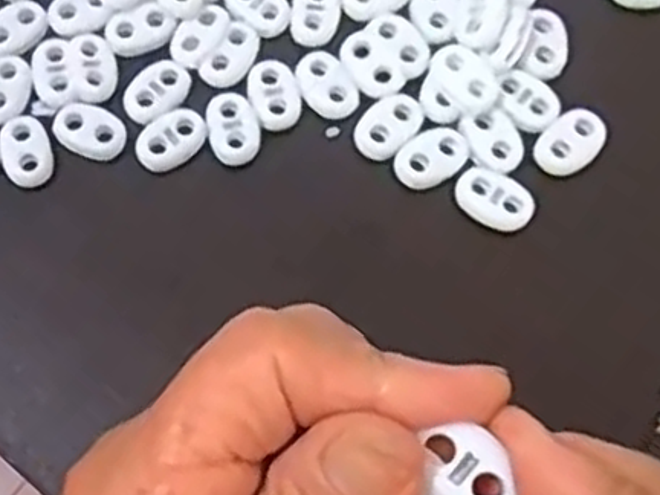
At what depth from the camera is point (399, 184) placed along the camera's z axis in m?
0.304

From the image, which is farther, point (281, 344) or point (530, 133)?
point (530, 133)

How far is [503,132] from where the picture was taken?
0.308m

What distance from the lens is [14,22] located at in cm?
30.1

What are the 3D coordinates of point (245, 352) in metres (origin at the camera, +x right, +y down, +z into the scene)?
(-0.015, 0.019, 0.178)

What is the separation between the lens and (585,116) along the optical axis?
12.33 inches

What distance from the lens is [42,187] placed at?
0.290 m

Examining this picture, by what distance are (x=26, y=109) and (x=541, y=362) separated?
170 millimetres

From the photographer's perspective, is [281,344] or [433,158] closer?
[281,344]

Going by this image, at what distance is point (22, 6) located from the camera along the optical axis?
303 millimetres

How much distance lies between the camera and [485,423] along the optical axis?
186 mm

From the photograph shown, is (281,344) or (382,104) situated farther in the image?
(382,104)

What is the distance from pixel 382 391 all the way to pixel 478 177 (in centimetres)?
13.7

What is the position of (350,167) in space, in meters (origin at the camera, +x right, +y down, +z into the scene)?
(0.005, -0.024, 0.304)

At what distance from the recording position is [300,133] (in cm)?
30.4

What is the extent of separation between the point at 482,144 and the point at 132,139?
0.340 ft

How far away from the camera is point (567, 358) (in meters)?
0.302

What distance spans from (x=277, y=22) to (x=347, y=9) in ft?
0.073

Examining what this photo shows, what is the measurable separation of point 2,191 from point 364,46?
0.390 ft

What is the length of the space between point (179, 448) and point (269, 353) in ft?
0.076

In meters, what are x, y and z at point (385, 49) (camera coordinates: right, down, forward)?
(0.016, -0.060, 0.313)
